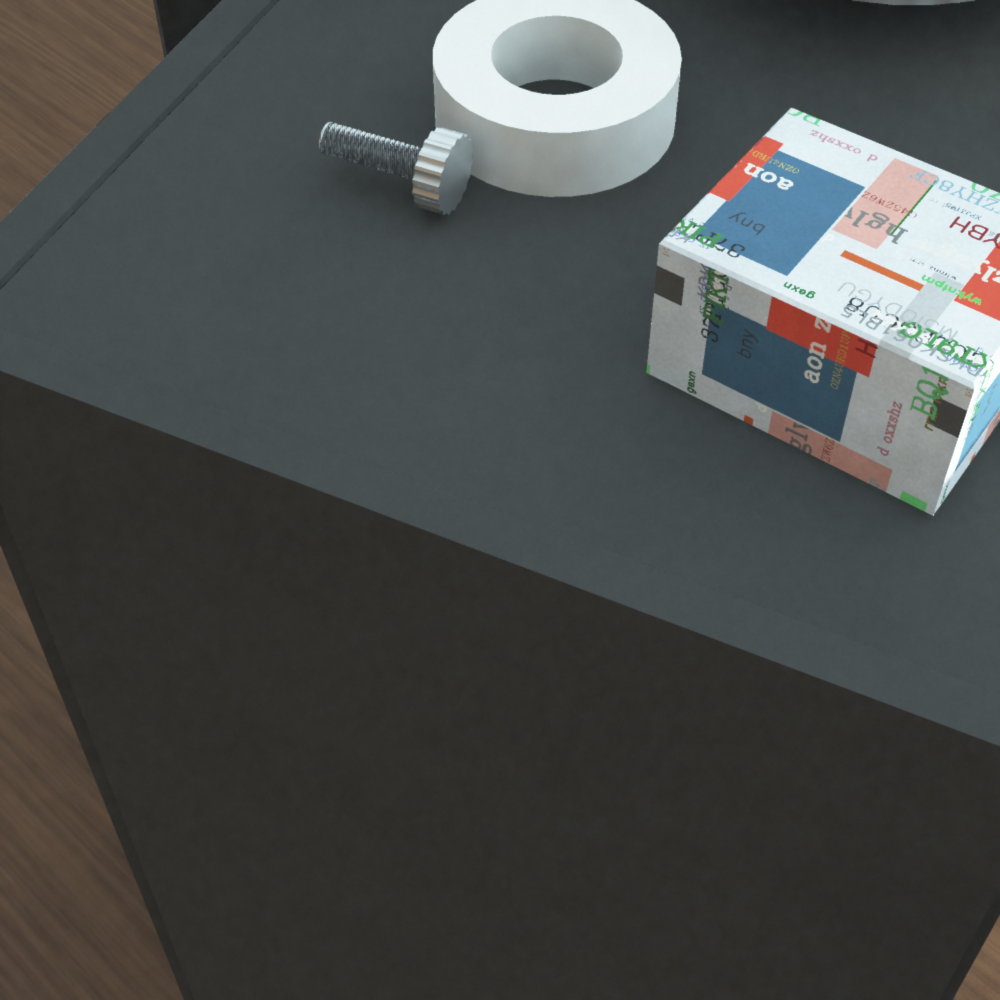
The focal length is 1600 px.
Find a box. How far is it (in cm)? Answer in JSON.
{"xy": [840, 306], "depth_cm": 30.4}
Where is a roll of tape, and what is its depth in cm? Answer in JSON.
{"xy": [558, 127], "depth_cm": 36.9}
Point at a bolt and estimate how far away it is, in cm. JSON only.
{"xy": [425, 166], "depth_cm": 36.6}
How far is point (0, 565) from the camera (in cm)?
98.6
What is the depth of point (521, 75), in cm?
40.8
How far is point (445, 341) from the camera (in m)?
0.352
